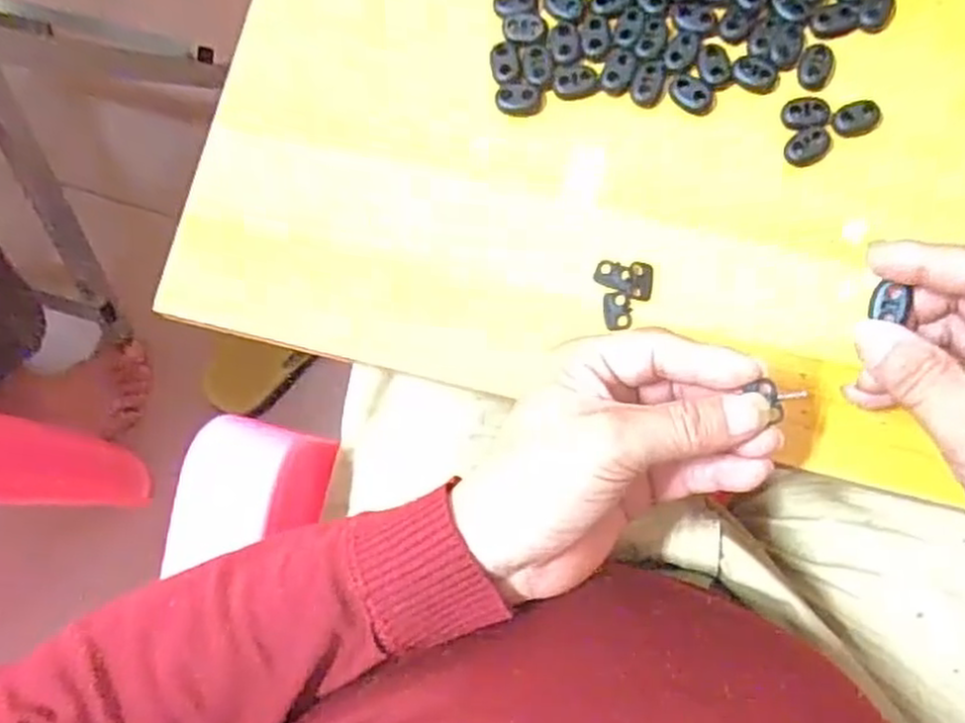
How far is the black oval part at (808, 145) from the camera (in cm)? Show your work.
Edge pixels: (784, 147), (831, 147)
Real span ≈ 2.2 cm
Apparent span = 831 - 784 = 47 px
Focal length ≈ 730 px
Distance = focal length * real span / apparent span = 730 * 2.2 / 47 = 34.2 cm
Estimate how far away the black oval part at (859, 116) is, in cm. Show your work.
Edge pixels: (831, 118), (881, 118)
Real span ≈ 2.3 cm
Apparent span = 881 - 831 = 50 px
Distance = focal length * real span / apparent span = 730 * 2.3 / 50 = 33.6 cm
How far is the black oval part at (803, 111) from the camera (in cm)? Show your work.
Edge pixels: (780, 117), (830, 108)
Real span ≈ 2.4 cm
Apparent span = sqrt((830 - 780)^2 + (117 - 108)^2) = 51 px
Distance = focal length * real span / apparent span = 730 * 2.4 / 51 = 34.4 cm
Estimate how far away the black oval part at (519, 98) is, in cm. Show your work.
Edge pixels: (495, 98), (543, 98)
Real span ≈ 2.3 cm
Apparent span = 543 - 495 = 48 px
Distance = focal length * real span / apparent span = 730 * 2.3 / 48 = 35.0 cm
